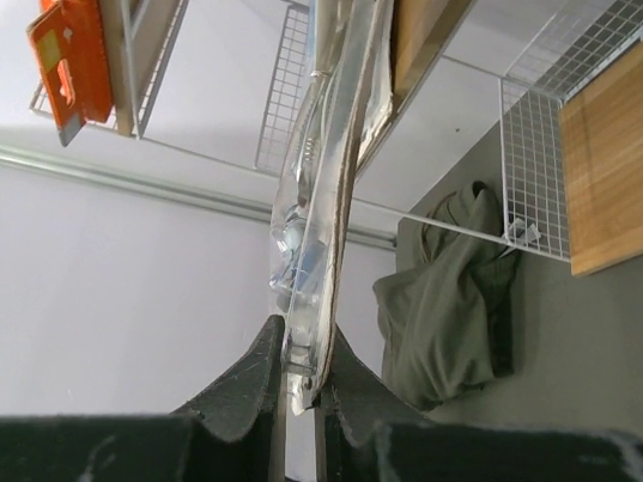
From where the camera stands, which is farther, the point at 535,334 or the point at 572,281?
the point at 535,334

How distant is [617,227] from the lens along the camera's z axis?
393 millimetres

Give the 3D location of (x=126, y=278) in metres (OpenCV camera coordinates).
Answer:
(-0.341, 0.065, 0.810)

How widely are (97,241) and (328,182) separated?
80.8cm

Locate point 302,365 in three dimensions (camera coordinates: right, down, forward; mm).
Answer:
(-4, 27, 99)

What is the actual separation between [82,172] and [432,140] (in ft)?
2.013

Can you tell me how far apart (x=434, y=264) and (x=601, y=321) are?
0.639 ft

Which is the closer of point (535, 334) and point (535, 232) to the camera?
point (535, 334)

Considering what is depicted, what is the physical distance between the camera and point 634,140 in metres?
0.399

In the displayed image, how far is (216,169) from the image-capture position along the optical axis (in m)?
0.832

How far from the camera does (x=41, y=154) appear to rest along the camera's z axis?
83.2 centimetres

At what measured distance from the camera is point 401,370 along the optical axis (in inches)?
21.48

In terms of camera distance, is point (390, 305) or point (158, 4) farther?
point (390, 305)

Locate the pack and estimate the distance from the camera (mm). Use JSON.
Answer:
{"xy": [326, 160], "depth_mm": 121}

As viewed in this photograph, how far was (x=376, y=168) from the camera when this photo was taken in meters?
0.779

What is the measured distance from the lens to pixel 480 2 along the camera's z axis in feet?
1.640

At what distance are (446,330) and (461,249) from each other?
3.62 inches

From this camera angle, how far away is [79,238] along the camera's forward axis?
2.673 ft
